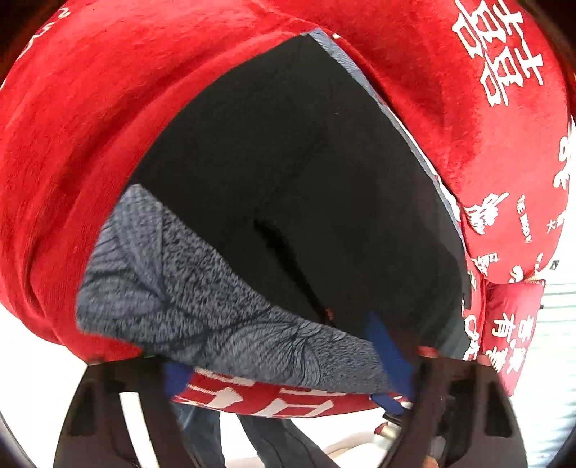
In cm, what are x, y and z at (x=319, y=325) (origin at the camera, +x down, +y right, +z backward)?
(4.6, 1.8, -12.0)

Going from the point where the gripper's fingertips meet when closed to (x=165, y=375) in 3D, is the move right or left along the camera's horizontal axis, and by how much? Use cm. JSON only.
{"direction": "left", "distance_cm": 4.4}

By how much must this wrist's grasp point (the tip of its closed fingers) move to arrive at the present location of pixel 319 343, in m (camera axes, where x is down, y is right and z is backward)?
(0.022, 0.018, 0.013)

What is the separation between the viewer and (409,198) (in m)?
0.215

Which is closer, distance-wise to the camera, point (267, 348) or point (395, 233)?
point (267, 348)

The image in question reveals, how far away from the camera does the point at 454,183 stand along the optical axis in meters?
0.371

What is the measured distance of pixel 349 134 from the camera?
0.162 metres

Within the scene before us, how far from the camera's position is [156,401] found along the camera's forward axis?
0.163 ft

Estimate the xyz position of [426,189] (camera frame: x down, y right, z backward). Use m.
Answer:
(-0.080, 0.200, -0.269)

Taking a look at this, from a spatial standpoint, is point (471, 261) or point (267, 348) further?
point (471, 261)

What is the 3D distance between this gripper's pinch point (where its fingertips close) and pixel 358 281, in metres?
0.051

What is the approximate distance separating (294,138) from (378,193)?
0.300 ft

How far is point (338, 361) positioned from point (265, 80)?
18.6 centimetres

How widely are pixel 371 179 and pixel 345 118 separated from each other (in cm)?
5.8

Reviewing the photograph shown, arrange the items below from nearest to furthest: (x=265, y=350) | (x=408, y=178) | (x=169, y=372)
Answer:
(x=169, y=372) < (x=265, y=350) < (x=408, y=178)

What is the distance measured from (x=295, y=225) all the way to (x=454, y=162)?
1.383ft

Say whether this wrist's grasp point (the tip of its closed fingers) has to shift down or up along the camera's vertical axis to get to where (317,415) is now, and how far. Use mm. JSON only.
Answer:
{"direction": "down", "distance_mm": 140}

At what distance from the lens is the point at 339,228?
138 mm

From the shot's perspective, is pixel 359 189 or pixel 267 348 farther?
pixel 359 189

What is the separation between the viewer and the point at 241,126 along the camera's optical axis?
99mm

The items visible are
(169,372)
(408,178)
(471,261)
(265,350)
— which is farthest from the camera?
(471,261)

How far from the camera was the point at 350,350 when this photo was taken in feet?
0.433

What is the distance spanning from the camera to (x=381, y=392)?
162 mm

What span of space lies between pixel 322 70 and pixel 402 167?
0.141m

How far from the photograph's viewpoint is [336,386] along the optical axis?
0.124 metres

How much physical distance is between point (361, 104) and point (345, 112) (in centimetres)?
4.7

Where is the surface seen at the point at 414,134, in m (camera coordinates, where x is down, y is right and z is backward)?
(-0.197, 0.226, -0.314)
